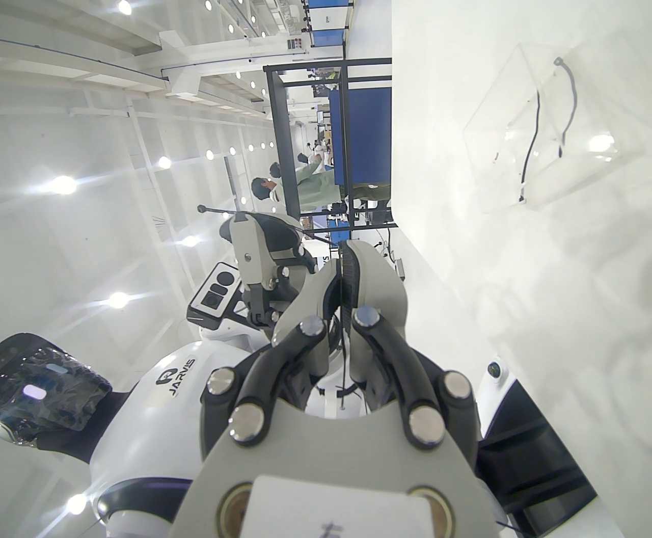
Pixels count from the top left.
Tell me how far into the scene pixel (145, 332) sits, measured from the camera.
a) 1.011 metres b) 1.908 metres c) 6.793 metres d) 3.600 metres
d
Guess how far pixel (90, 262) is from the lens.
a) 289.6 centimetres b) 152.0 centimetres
a
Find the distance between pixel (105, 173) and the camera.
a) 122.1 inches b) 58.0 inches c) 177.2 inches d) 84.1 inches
a
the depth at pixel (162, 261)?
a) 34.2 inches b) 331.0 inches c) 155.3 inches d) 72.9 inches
c
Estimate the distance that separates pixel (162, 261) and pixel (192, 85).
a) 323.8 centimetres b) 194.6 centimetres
a
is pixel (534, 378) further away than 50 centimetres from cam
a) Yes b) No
b
